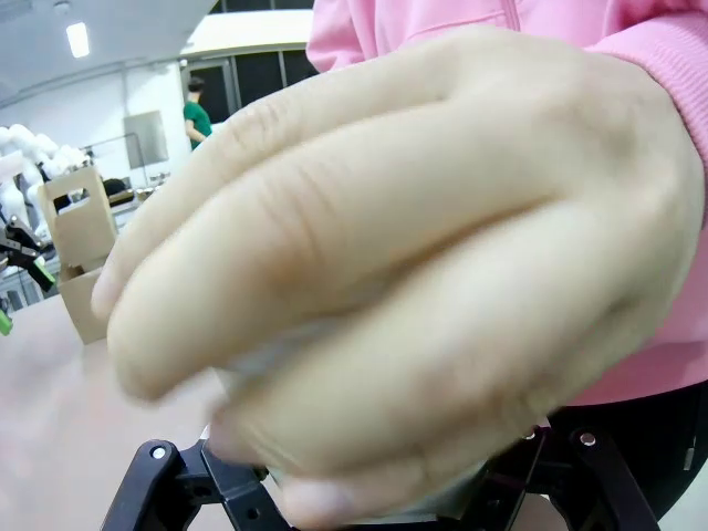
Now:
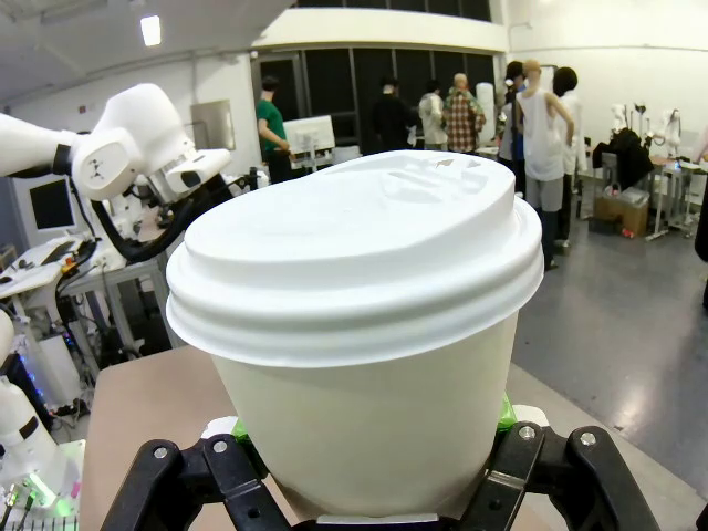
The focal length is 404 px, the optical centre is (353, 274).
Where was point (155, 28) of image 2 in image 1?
[82, 37]
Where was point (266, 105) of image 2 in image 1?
[191, 106]
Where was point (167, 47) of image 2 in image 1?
[96, 58]
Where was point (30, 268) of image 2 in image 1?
out of view
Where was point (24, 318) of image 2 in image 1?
out of view
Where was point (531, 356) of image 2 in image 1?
hidden
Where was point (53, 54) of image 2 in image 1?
out of view
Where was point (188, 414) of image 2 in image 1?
[24, 355]
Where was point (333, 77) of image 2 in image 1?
[264, 81]
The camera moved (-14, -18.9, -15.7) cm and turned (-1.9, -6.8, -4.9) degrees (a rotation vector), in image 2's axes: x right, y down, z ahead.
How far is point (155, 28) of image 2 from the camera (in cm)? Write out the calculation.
In image 1: (82, 37)
Lens distortion: too large to triangulate
Depth ≈ 335.9 cm
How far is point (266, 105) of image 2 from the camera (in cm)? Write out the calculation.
In image 1: (191, 106)
Lens distortion: too large to triangulate
Depth ≈ 392.7 cm
